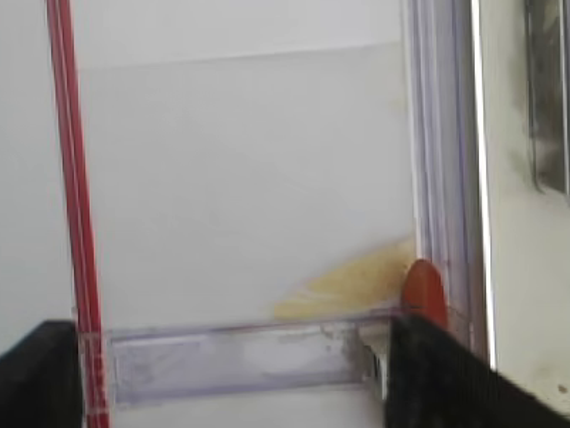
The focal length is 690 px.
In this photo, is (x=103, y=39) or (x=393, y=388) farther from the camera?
(x=103, y=39)

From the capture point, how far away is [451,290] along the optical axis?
0.337 meters

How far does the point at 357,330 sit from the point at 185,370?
0.280 feet

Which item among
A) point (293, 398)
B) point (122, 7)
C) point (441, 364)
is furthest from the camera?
point (293, 398)

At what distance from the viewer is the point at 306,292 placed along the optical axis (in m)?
0.336

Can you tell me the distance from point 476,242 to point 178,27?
17.0cm

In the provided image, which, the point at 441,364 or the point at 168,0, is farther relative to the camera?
the point at 168,0

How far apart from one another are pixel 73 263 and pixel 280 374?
0.113 metres

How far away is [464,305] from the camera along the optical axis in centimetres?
33.6

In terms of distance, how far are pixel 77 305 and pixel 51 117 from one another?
0.296 ft

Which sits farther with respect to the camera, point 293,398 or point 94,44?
point 293,398

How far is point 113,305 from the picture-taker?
0.330 metres

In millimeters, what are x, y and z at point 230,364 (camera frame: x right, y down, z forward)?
(-26, 73, 337)

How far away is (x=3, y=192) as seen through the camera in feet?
1.052

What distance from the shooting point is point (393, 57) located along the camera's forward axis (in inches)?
12.88

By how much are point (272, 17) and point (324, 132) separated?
5.8 cm

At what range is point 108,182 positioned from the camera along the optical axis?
1.062 feet

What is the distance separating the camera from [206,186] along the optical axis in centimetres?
32.7

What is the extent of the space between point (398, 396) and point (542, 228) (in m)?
0.249

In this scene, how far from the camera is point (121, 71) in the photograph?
31.9cm

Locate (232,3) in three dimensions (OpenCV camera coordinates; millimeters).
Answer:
(-24, -97, 319)

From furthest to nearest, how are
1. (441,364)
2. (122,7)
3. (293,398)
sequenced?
(293,398) → (122,7) → (441,364)

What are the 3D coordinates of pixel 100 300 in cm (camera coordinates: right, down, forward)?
(-8.9, 4.2, 32.9)
